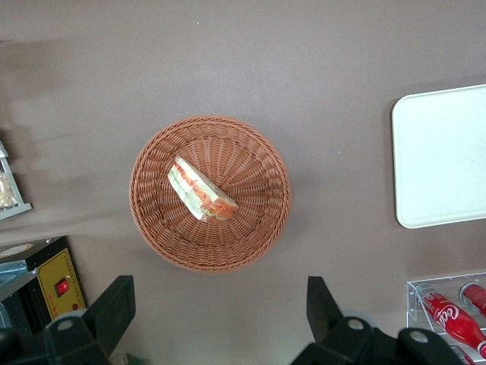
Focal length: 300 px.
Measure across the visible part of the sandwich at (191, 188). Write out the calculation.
Physical span ≈ 13.5 cm
Edge pixels: (170, 170), (226, 219)
Span in the image = √((226 − 170)² + (219 − 170)²) = 74 px
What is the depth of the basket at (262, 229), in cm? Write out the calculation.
Physical span ≈ 29.3 cm
Edge pixels: (129, 194), (291, 194)
Span in the image = 291 − 129 = 162 px
Distance = focal length × physical span / span in the image = 300 × 29.3 / 162 = 54.3 cm
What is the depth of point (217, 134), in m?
0.554
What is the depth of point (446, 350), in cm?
9.1
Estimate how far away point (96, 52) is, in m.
0.538
